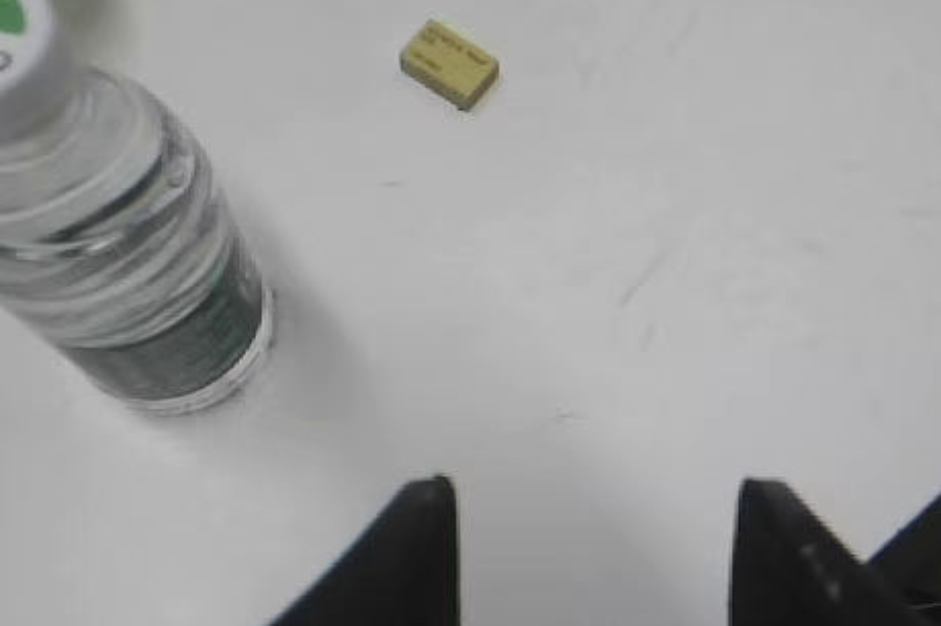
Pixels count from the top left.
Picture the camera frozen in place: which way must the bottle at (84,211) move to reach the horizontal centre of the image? Right.
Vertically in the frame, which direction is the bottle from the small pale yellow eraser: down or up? Down.
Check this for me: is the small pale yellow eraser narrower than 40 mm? Yes.
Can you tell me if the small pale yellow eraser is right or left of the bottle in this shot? Right.
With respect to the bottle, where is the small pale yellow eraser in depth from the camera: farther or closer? Farther.
